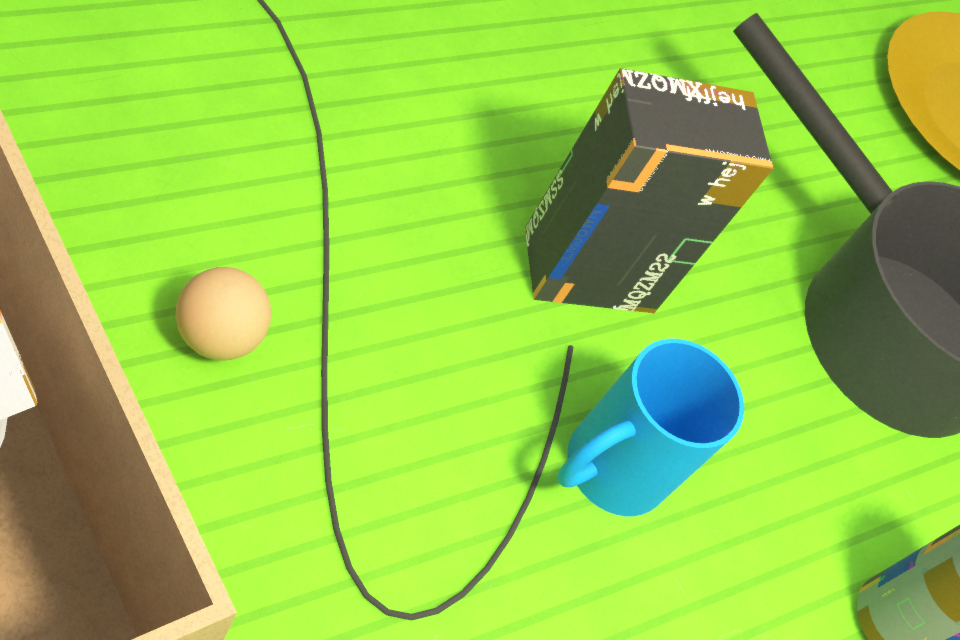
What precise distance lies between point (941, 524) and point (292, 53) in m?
0.581

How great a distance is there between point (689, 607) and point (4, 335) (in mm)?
449

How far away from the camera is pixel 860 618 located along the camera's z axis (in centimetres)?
79.2

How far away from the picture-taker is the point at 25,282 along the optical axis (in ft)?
2.045

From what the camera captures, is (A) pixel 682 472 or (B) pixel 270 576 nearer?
(B) pixel 270 576

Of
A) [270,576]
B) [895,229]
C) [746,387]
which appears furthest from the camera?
[895,229]

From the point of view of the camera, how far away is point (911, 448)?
0.894 meters

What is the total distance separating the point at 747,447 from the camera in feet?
2.776

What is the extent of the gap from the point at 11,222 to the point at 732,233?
0.552 meters

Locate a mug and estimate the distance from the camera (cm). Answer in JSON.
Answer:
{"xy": [638, 443], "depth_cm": 71.9}

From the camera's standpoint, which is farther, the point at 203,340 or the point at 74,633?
the point at 203,340

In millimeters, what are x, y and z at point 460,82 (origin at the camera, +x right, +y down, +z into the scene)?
(-15, -185, 943)

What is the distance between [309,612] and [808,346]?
1.436 ft

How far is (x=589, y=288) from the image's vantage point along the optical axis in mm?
846

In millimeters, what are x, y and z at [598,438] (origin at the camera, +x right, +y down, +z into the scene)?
(69, 69, 706)

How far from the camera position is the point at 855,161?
2.917ft

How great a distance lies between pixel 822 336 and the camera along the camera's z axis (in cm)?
90.3

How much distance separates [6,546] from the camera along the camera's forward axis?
2.128 feet

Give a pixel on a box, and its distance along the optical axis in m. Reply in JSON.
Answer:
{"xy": [645, 191], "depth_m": 0.755}
